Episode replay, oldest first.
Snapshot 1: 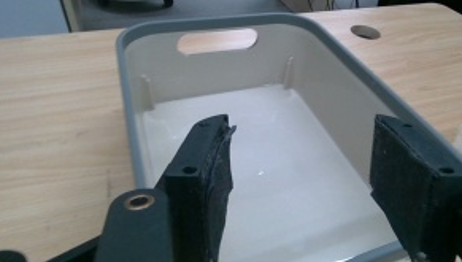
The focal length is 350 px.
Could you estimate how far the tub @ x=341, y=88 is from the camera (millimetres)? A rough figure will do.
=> Approximately 312 mm.
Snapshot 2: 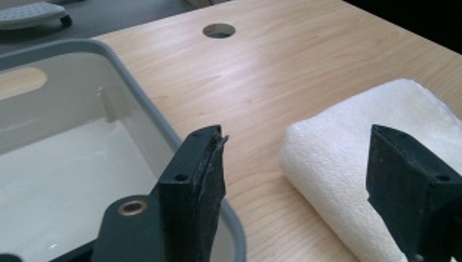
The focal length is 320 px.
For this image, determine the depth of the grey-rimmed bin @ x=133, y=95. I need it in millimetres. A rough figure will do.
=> The depth is 248 mm.
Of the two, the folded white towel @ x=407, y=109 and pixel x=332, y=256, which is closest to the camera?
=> Pixel x=332, y=256 is closer to the camera.
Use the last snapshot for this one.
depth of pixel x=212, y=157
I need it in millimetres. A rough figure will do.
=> Pixel x=212, y=157 sits about 88 mm away.
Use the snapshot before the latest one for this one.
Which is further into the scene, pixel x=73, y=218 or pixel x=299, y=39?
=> The more distant is pixel x=299, y=39.
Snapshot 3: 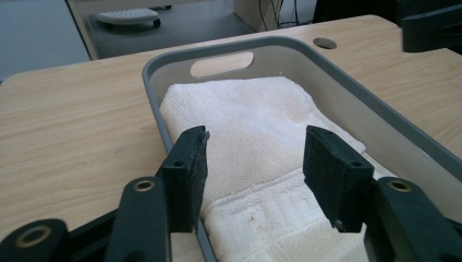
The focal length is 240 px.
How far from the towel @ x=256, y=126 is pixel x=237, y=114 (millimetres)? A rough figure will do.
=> Roughly 22 mm.
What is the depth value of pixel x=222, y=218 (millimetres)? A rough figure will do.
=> Pixel x=222, y=218 sits about 166 mm away.
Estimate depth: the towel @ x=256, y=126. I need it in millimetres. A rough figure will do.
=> Around 220 mm.
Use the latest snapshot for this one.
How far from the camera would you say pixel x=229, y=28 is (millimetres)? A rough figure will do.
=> The camera is 1789 mm from pixel x=229, y=28.
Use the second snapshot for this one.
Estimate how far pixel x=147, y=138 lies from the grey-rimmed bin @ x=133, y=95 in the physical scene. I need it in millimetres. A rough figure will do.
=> Around 37 mm, point to point.
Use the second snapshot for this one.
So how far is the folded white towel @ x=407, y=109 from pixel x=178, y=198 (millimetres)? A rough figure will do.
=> The distance is about 267 mm.
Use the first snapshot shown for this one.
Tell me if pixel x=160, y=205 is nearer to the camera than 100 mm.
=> yes
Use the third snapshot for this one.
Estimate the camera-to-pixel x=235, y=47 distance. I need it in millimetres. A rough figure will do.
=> 280 mm.
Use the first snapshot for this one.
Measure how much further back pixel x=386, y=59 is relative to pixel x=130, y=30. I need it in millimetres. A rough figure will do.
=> Pixel x=386, y=59 sits 163 mm further back.
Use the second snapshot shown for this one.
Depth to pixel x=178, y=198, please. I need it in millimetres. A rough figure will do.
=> Maybe 73 mm.
